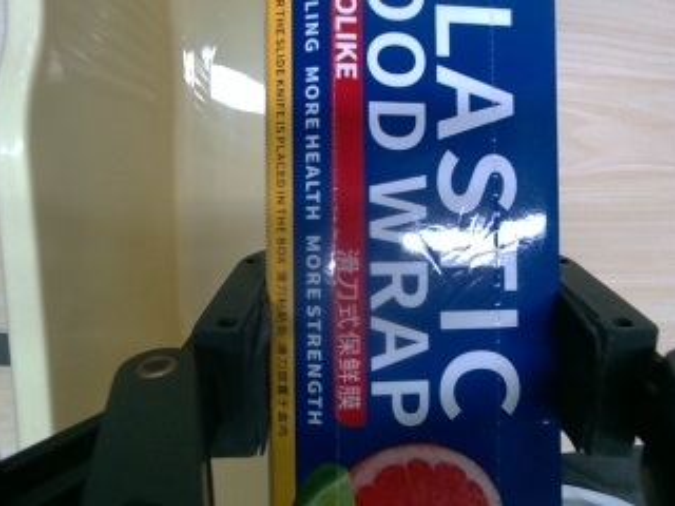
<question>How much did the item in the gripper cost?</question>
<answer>I can't tell its price from the photo.</answer>
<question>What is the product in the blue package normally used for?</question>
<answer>Wrapping and covering food to keep it fresh.</answer>
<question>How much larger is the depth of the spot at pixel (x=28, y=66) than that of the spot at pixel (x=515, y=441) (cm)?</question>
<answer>5.2</answer>
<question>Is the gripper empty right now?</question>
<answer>No, it's holding a box.</answer>
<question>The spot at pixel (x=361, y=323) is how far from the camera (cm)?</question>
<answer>8.0</answer>
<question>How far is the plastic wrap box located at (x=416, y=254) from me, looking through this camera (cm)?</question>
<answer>8.1</answer>
